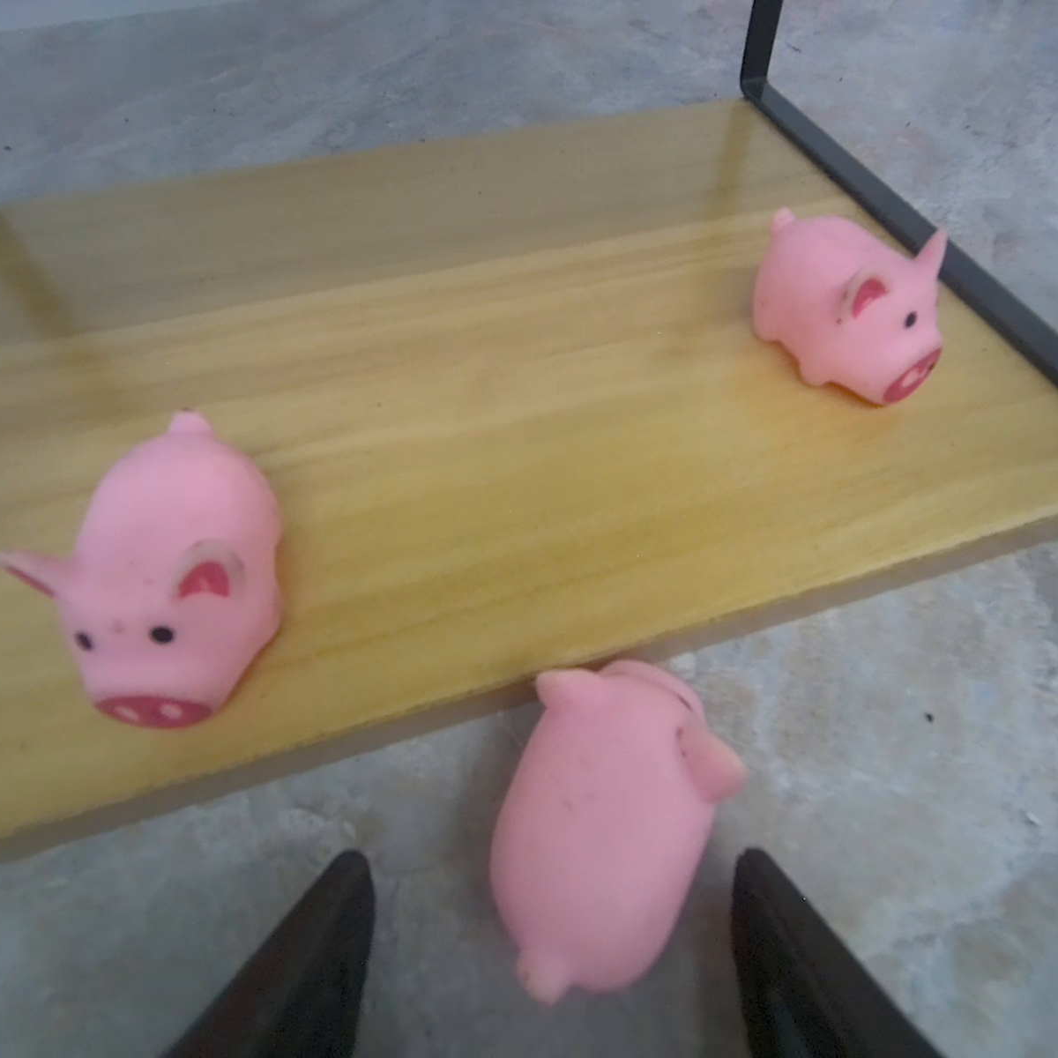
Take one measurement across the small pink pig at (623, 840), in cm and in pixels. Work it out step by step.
Real size ≈ 2.9 cm
Edge pixels: (502, 807), (699, 862)
Size in pixels = √((699 - 502)² + (862 - 807)²) = 205 px
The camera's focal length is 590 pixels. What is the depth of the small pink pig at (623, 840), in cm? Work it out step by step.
Distance = focal length × real size / size in pixels = 590 × 2.9 / 205 = 8.3 cm
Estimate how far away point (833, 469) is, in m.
0.136
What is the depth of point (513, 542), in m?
0.125
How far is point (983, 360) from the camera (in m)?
0.155
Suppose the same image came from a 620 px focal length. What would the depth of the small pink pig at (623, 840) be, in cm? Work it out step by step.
Distance = focal length × real size / size in pixels = 620 × 2.9 / 205 = 8.8 cm
